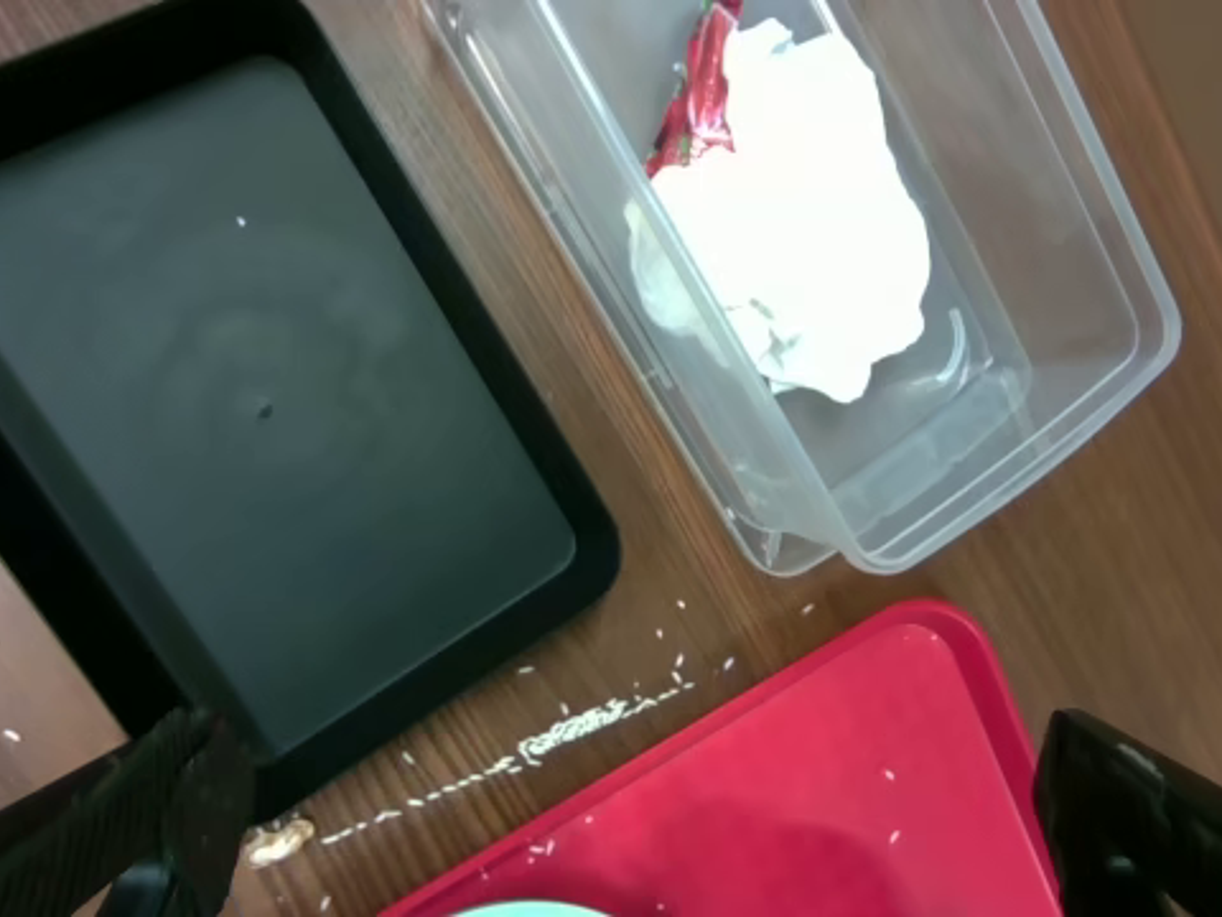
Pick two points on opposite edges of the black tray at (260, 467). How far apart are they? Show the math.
Physical span ≈ 27.6 cm
Opposite edges: (8, 66), (401, 727)
Apparent span = √((401 − 8)² + (727 − 66)²) = 769 px
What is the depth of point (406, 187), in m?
0.342
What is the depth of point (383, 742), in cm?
33.5
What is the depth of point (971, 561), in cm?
43.4
